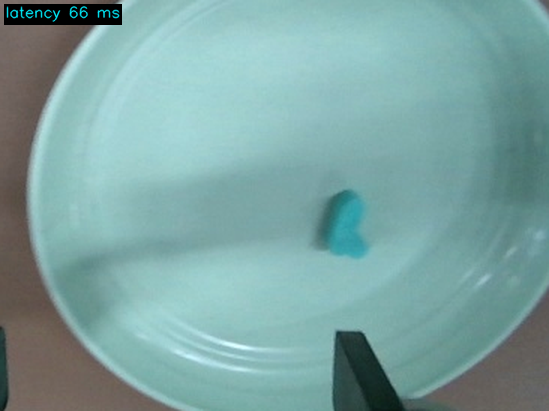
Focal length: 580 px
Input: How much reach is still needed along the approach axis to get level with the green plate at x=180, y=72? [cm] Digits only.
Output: 4.9
